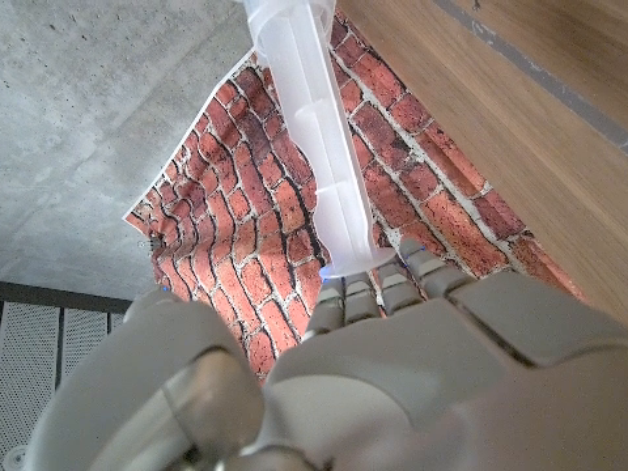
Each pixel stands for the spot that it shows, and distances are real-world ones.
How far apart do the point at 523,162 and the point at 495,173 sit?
9.9 cm

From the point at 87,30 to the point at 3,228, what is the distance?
0.74 meters

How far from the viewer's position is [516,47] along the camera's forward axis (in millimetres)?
275

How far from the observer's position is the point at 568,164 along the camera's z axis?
0.29 metres

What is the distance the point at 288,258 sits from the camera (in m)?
0.62

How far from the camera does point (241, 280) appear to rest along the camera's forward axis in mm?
683

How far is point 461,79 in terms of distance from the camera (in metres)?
0.41

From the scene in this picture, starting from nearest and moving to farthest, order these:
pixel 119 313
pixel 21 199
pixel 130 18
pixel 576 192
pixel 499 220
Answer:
pixel 576 192 → pixel 499 220 → pixel 130 18 → pixel 21 199 → pixel 119 313

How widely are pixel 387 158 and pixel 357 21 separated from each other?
32.7 centimetres

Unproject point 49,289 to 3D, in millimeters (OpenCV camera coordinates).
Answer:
(-1183, 225, 1295)

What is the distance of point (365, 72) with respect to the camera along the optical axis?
0.74m

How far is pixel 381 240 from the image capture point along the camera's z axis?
0.56 m

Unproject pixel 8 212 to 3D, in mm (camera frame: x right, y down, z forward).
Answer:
(-1008, -68, 963)

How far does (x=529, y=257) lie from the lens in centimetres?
45.8

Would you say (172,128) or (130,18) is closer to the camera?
(130,18)

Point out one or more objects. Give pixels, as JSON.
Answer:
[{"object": "white plunger", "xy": [309, 131]}]

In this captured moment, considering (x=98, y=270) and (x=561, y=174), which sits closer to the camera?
(x=561, y=174)

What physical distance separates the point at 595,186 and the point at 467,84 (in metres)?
0.20
